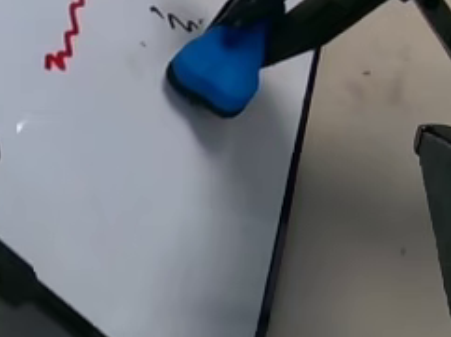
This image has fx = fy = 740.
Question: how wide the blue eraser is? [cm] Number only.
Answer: 1.7

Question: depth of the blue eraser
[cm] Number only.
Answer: 16.0

